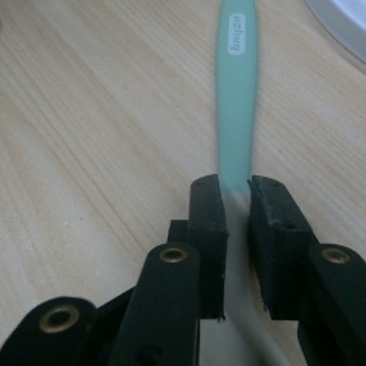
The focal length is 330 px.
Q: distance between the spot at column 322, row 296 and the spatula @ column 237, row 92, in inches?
Just about 3.6 in.
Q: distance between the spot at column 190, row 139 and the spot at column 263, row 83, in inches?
Just about 1.6 in.
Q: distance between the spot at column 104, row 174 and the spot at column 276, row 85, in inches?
Just about 3.1 in.
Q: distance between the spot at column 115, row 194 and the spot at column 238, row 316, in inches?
Just about 2.4 in.
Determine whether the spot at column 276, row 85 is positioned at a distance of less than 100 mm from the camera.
no
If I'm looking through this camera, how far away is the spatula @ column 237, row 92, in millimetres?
131 mm or so.
